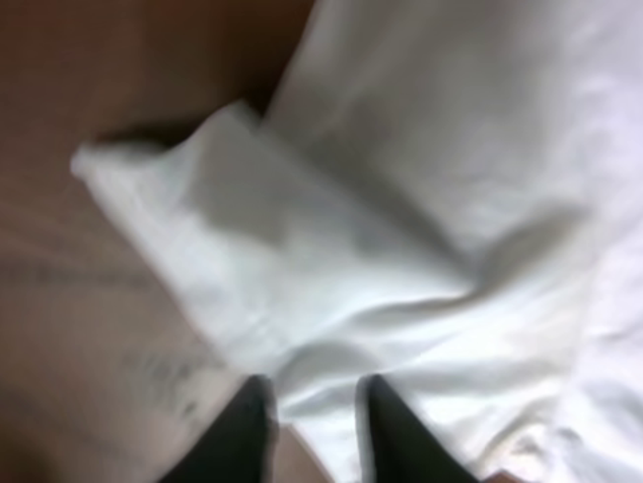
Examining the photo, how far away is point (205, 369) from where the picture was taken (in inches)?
6.12

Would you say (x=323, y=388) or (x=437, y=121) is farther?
(x=323, y=388)

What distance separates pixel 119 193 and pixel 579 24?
0.507 ft

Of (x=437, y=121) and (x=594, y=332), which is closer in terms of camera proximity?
(x=437, y=121)

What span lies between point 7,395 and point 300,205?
4.79 inches

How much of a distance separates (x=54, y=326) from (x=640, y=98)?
0.697 feet

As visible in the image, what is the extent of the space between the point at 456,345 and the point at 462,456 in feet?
0.179

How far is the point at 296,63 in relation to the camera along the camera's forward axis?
13.1 cm

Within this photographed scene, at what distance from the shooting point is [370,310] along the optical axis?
154mm

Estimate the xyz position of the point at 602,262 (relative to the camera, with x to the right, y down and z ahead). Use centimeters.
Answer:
(10.4, 0.8, 16.0)

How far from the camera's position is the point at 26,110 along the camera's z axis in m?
0.125

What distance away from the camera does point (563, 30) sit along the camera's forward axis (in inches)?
5.42

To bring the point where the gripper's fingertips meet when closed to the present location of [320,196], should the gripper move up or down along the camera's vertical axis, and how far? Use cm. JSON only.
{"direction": "up", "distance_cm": 4.9}

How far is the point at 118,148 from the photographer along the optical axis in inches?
5.17

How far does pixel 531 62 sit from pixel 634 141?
0.048m

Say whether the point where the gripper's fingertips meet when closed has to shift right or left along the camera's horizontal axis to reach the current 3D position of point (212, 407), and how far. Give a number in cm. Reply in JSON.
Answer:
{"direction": "left", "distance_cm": 3.9}

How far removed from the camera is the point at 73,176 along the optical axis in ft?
0.432

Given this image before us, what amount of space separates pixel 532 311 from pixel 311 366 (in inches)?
3.35

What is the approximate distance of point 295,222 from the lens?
14.2 cm

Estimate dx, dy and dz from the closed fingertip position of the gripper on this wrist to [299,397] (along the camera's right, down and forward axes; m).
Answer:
(-0.006, 0.024, 0.066)

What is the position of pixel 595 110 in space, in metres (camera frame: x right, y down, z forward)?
(0.092, -0.044, 0.146)

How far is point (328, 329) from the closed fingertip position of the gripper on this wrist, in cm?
6.1

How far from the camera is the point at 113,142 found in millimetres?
131

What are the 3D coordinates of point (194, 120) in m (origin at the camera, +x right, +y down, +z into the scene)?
(-0.039, -0.037, 0.132)
